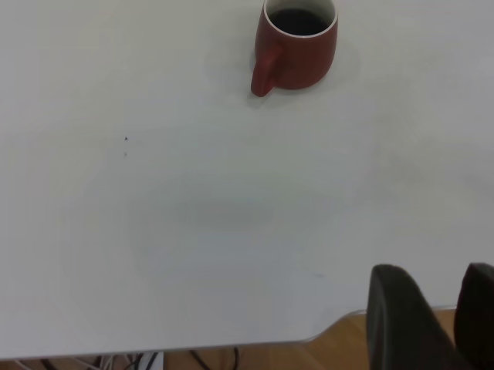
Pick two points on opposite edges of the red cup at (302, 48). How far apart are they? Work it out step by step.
Physical span ≈ 9.1 cm
Opposite edges: (255, 48), (335, 48)
Apparent span = 335 - 255 = 80 px
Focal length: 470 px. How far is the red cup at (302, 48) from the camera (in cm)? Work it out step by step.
Distance from the camera = focal length · physical span / apparent span = 470 · 9.1 / 80 = 53.5 cm
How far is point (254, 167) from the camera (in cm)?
52.6
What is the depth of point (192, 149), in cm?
53.5
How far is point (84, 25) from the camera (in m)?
0.612
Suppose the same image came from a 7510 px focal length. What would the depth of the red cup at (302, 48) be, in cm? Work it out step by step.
Distance from the camera = focal length · physical span / apparent span = 7510 · 9.1 / 80 = 854.3 cm
